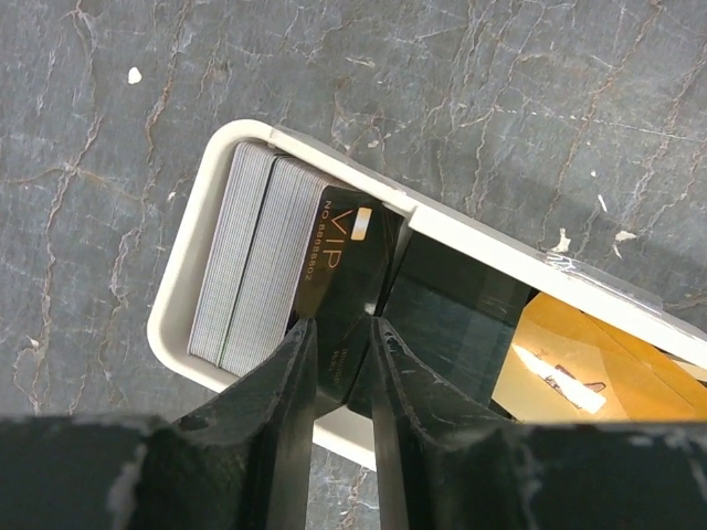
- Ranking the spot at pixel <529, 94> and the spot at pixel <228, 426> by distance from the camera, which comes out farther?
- Farther: the spot at pixel <529, 94>
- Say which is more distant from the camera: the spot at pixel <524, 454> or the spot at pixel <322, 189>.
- It's the spot at pixel <322, 189>.
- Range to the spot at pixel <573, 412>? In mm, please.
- Estimated at 209 mm.
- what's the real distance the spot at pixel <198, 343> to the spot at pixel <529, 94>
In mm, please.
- 164 mm
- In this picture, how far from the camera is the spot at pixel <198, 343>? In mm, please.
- Around 182 mm.
